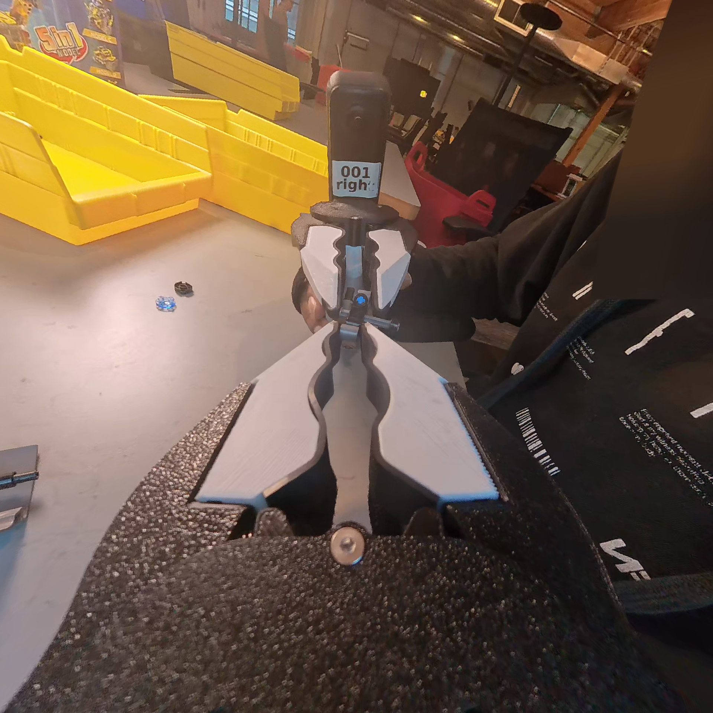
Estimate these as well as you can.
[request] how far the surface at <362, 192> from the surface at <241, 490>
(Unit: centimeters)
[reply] 25.9
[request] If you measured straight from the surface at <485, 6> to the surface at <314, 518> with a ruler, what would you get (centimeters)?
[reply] 690.6
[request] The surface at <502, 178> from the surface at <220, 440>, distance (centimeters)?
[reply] 139.1
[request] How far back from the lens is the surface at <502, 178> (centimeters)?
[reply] 113.0
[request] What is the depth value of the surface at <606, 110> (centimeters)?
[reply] 483.1
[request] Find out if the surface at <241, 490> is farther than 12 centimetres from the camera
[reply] no
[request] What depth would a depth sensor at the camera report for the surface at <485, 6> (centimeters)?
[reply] 434.1
